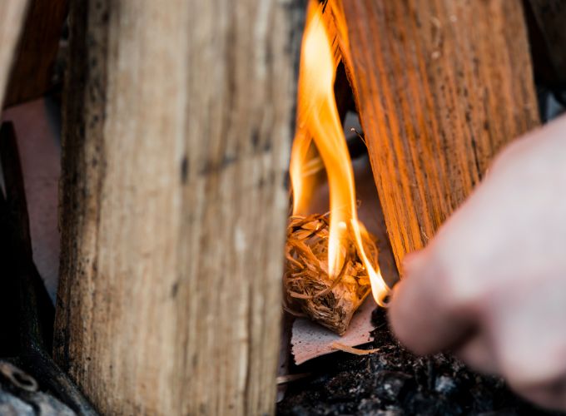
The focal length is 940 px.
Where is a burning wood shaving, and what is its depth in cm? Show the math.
Location: (316, 277)
Opposite edges: (301, 216), (344, 333)
Apparent size = sqrt((344 - 301)**2 + (333 - 216)**2) = 125 px
Actual size ~ 3.8 cm
Distance from the camera = focal length * actual size / apparent size = 940 * 3.8 / 125 = 28.6 cm
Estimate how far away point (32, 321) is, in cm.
26.1
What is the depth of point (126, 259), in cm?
21.7
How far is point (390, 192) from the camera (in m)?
0.259
